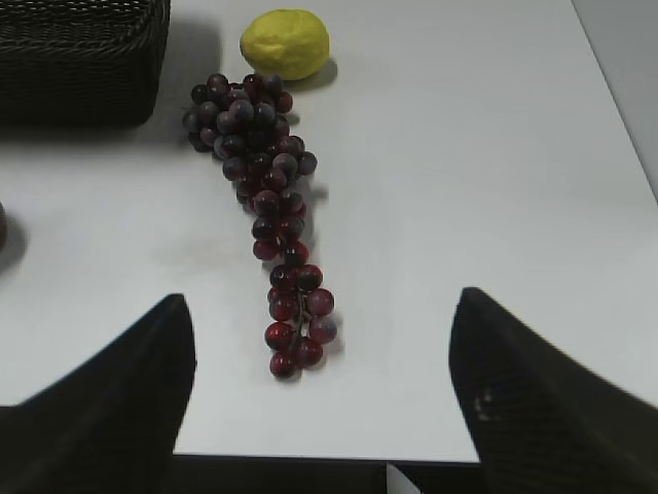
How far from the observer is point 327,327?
357 millimetres

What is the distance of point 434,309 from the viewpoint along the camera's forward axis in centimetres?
38.3

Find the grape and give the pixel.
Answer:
[269,207]

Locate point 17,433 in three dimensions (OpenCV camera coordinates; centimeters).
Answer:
(-4.2, 2.7, 6.8)

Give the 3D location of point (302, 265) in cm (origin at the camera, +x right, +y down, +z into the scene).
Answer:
(-2.2, 2.8, 38.2)

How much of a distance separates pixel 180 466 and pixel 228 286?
0.428 ft

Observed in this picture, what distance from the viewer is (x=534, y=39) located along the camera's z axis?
0.595m

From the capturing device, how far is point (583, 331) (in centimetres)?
36.7

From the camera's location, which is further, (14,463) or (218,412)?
(218,412)

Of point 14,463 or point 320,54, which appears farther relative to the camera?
point 320,54

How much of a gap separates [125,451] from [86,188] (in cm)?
43.3

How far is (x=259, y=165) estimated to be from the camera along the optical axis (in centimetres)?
41.4

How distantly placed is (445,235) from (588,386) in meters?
0.351

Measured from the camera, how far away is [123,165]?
48.2cm

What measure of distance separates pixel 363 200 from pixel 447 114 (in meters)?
0.144

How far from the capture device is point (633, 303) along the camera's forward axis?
0.379 metres

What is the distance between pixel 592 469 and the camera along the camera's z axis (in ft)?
0.205

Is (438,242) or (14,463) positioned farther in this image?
(438,242)
